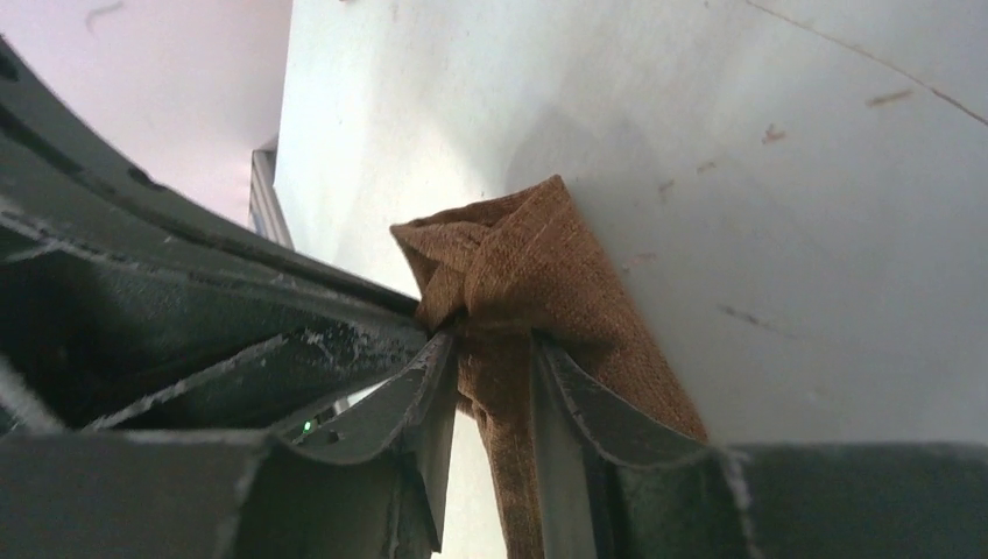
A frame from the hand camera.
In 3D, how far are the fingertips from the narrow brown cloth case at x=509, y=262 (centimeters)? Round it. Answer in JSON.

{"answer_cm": 3}

